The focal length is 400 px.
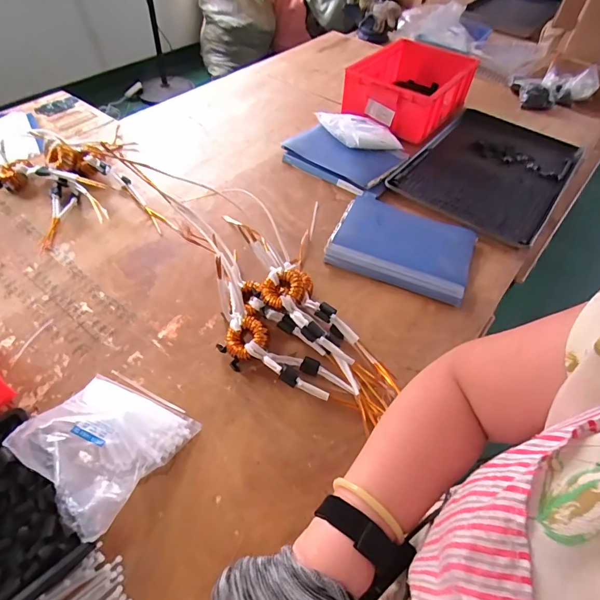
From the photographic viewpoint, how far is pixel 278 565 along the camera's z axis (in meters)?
0.30

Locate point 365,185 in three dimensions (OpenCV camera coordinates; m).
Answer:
(0.172, -0.304, 1.052)

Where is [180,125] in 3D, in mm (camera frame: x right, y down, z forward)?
(-370, -540, 1235)

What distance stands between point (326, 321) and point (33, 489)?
512 millimetres

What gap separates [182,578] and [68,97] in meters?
1.54

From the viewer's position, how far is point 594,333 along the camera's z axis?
10.01 inches

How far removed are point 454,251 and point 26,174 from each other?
3.467 feet

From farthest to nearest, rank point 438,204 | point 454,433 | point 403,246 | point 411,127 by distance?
point 411,127
point 438,204
point 403,246
point 454,433

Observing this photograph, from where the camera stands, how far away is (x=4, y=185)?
3.225 feet

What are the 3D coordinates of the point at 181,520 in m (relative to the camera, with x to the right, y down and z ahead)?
(-0.169, 0.316, 0.571)

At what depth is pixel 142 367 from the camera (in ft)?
2.36

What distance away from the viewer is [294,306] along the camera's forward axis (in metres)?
0.72

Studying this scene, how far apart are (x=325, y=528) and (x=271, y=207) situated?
81.5cm

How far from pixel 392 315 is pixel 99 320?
586 mm

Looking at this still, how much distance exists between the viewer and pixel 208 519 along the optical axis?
22.49 inches

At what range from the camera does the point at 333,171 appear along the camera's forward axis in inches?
42.18

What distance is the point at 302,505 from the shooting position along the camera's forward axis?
586 millimetres

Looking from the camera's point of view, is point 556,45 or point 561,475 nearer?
point 561,475

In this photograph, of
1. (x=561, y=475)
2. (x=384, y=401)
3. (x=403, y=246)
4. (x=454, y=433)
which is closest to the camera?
(x=561, y=475)

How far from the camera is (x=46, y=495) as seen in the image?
0.54 metres

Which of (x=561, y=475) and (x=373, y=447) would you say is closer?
(x=561, y=475)

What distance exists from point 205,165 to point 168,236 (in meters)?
0.27

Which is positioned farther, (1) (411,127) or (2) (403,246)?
(1) (411,127)
